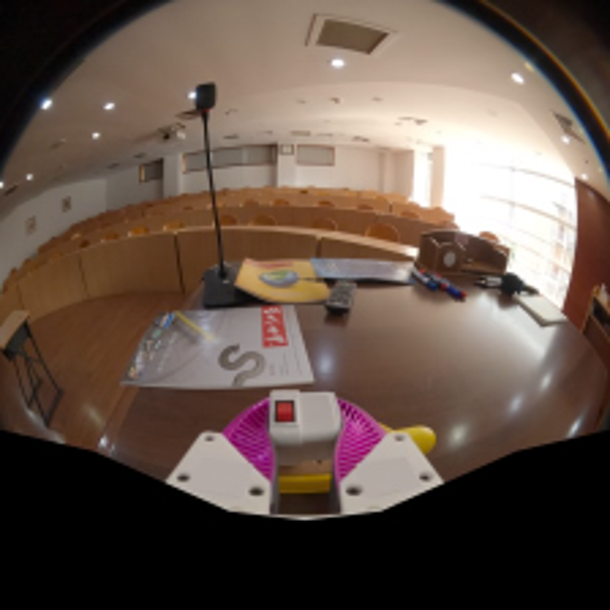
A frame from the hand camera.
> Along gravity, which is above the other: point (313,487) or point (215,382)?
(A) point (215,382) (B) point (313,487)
(B)
